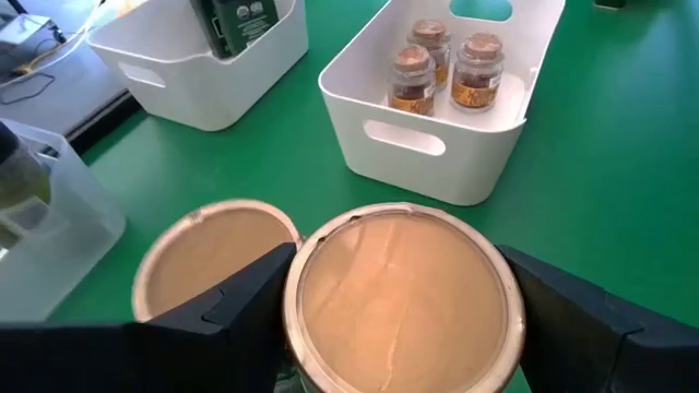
Question: camera to the wide tan-topped round jar at 399,285 distance pls
(1) 14.3 cm
(2) 5.2 cm
(3) 8.6 cm
(4) 23.8 cm
Answer: (3) 8.6 cm

Question: I want to know how far the spot at pixel 364,235 is from the camera.
(1) 9.4 cm
(2) 28.3 cm
(3) 5.4 cm
(4) 16.3 cm
Answer: (1) 9.4 cm

Question: Of the two, the spot at pixel 263,52 and the spot at pixel 502,19, which is closest to the camera?
(1) the spot at pixel 263,52
(2) the spot at pixel 502,19
Answer: (1) the spot at pixel 263,52

Question: In three-dimensional space, how far apart are the wide tan-topped round jar at 399,285 and the spot at pixel 364,235?
Answer: 1.6 cm.

Question: Next: depth of the spot at pixel 480,28 minus depth of the spot at pixel 608,158.
(1) 5.8 cm
(2) 12.5 cm
Answer: (1) 5.8 cm

